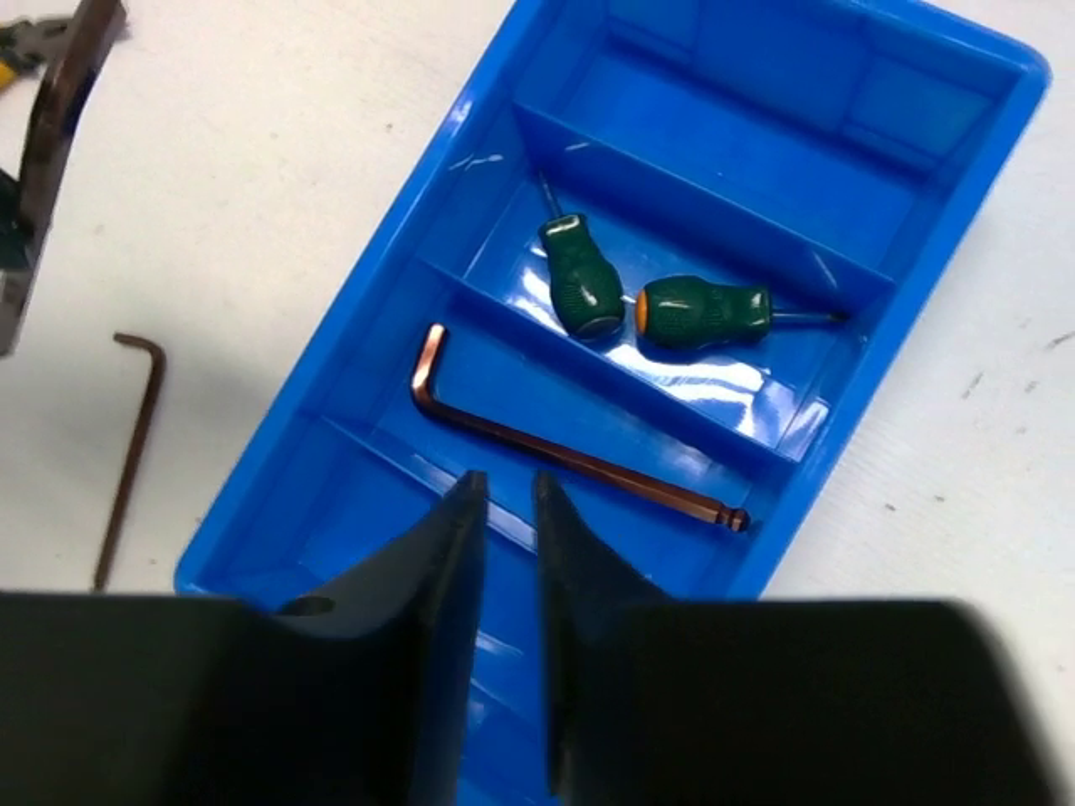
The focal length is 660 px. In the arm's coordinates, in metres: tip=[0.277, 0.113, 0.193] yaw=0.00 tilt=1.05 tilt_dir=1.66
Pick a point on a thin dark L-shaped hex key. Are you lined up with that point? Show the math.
Thin dark L-shaped hex key: pixel (696, 504)
Going straight down, the gripper lands at: (581, 503)
Gap right in the image ≈ 0.053 m
Gap up in the image ≈ -0.001 m
Image right, in the arm's axes = (cos(yaw), sin(yaw)) = (cos(0.00), sin(0.00)) = (1.000, 0.000)
Image up, in the arm's axes = (-sin(yaw), cos(yaw)) = (0.000, 1.000)
Move = gap right · image right + gap up · image up = 0.053 · (1.000, 0.000) + (-0.001) · (0.000, 1.000) = (0.053, -0.001) m
Target = tip + move = (0.277, 0.113) + (0.053, -0.001) = (0.330, 0.112) m
Length of the move = √(0.053² + (-0.001)²) = 0.053 m
Lined up (within 0.02 m)? 0.053 ≥ 0.02, so no
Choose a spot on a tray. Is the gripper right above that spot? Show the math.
Tray: pixel (808, 150)
Going straight down, the gripper lands at: (581, 503)
Gap right in the image ≈ 0.115 m
Gap up in the image ≈ 0.174 m
Image right, in the arm's axes = (cos(yaw), sin(yaw)) = (cos(0.00), sin(0.00)) = (1.000, 0.000)
Image up, in the arm's axes = (-sin(yaw), cos(yaw)) = (0.000, 1.000)
Move = gap right · image right + gap up · image up = 0.115 · (1.000, 0.000) + 0.174 · (0.000, 1.000) = (0.115, 0.174) m
Target = tip + move = (0.277, 0.113) + (0.115, 0.174) = (0.392, 0.287) m
Length of the move = √(0.115² + 0.174²) = 0.209 m
Lined up (within 0.02 m)? 0.209 ≥ 0.02, so no
